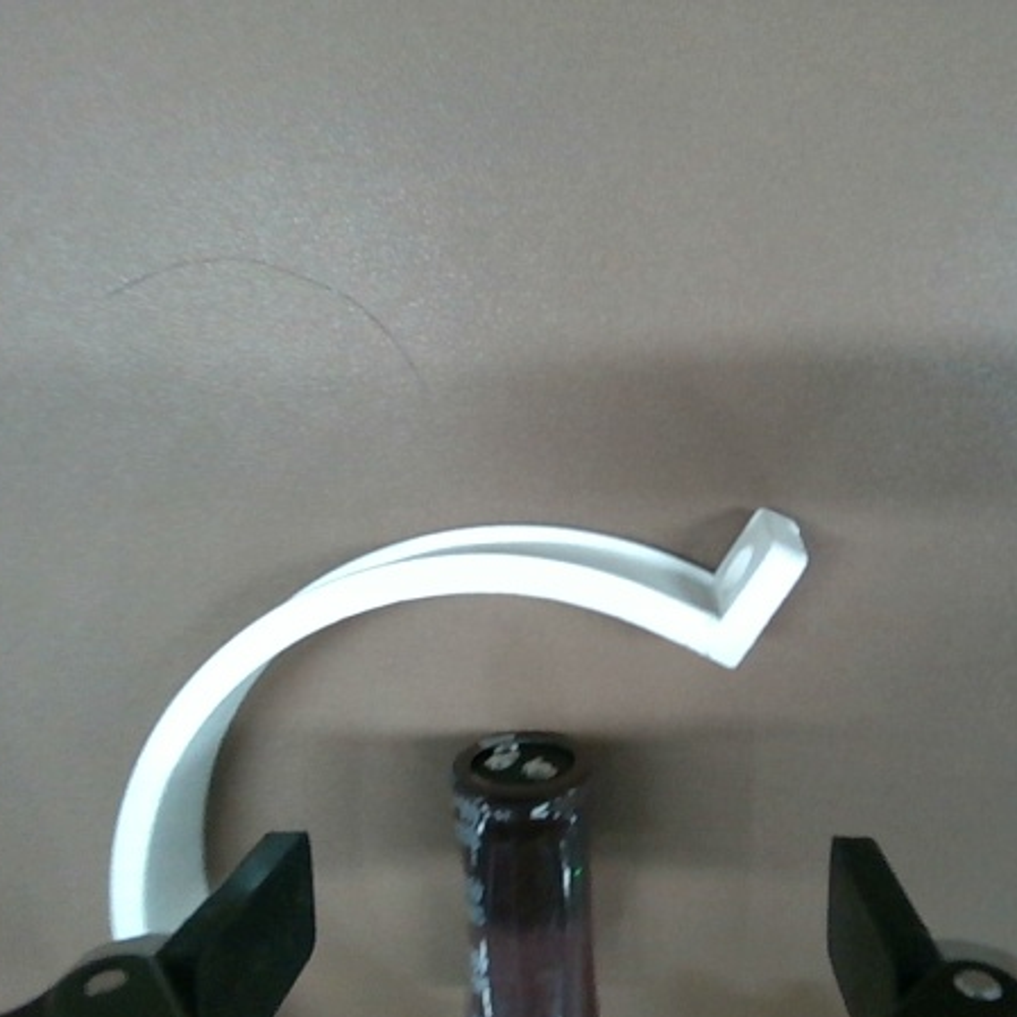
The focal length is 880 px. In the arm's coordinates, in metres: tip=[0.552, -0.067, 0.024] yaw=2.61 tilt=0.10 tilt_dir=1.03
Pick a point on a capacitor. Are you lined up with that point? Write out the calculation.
Capacitor: at (524, 895)
Spot straight below the gripper: (572, 863)
Gap right in the picture ~ -0.009 m
Gap up in the picture ~ -0.006 m
Picture right, in the arm's axes = (cos(yaw), sin(yaw)) = (cos(2.61), sin(2.61)) = (-0.862, 0.507)
Picture up, in the arm's axes = (-sin(yaw), cos(yaw)) = (-0.507, -0.862)
Move = gap right * picture right + gap up * picture up = -0.009 * (-0.862, 0.507) + (-0.006) * (-0.507, -0.862) = (0.011, 0.001) m
New position = tip + move = (0.552, -0.067) + (0.011, 0.001) = (0.563, -0.066) m
Length of the move = sqrt(0.011**2 + 0.001**2) = 0.011 m
Lined up (within 0.02 m)? 0.011 < 0.02, so yes
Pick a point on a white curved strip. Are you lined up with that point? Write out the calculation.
White curved strip: at (438, 592)
Spot straight below the gripper: (572, 863)
Gap right in the picture ~ -0.022 m
Gap up in the picture ~ 0.055 m
Picture right, in the arm's axes = (cos(yaw), sin(yaw)) = (cos(2.61), sin(2.61)) = (-0.862, 0.507)
Picture up, in the arm's axes = (-sin(yaw), cos(yaw)) = (-0.507, -0.862)
Move = gap right * picture right + gap up * picture up = -0.022 * (-0.862, 0.507) + 0.055 * (-0.507, -0.862) = (-0.009, -0.059) m
New position = tip + move = (0.552, -0.067) + (-0.009, -0.059) = (0.543, -0.126) m
Length of the move = sqrt((-0.009)**2 + (-0.059)**2) = 0.060 m
Lined up (within 0.02 m)? 0.060 >= 0.02, so no
